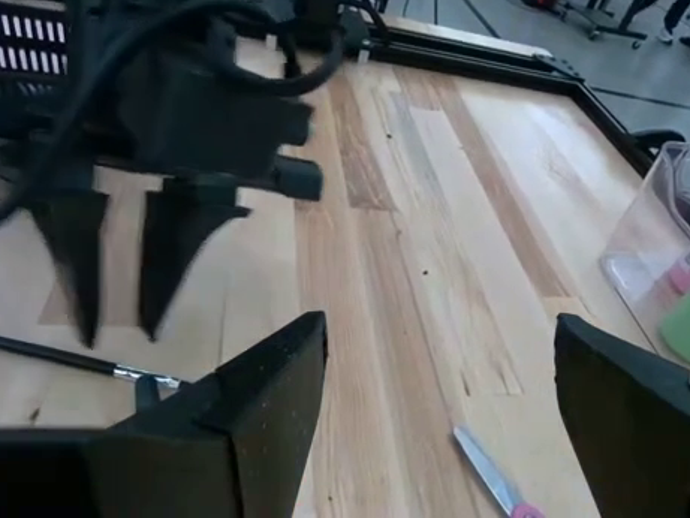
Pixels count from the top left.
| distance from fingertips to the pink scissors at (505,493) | 0.175 meters |
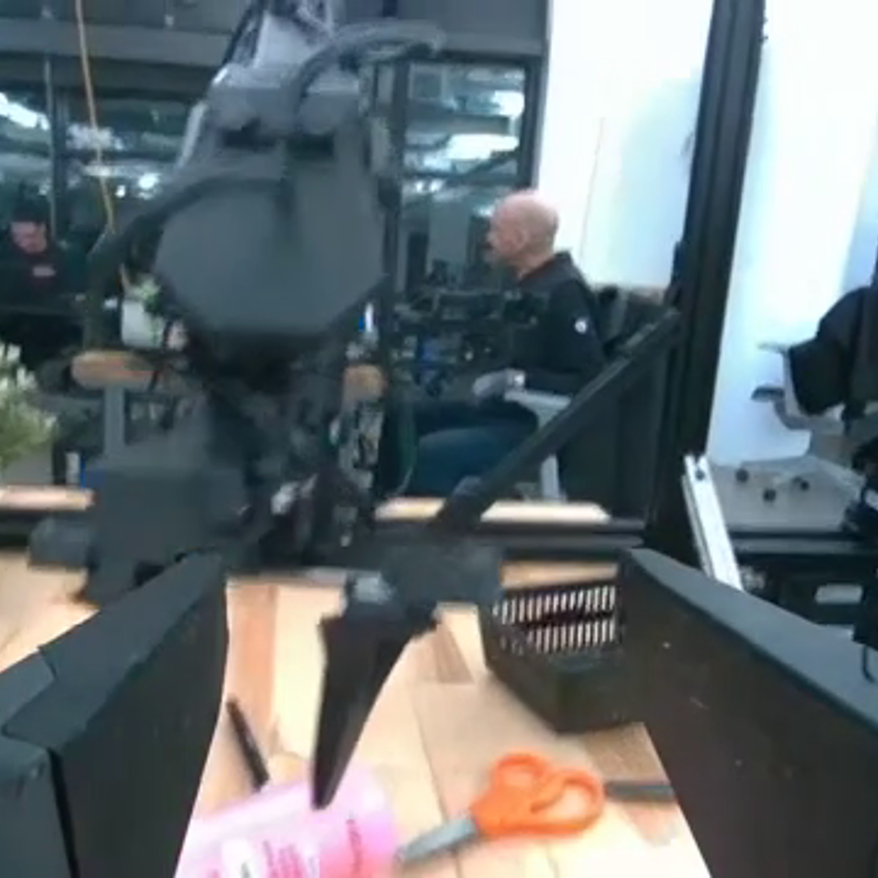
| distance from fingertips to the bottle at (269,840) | 0.244 meters |
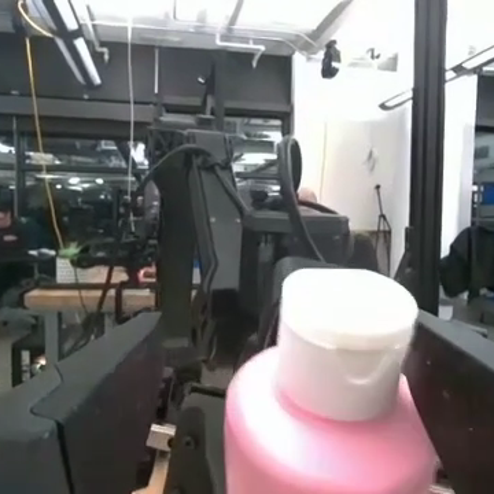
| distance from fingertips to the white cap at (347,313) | 0.025 meters |
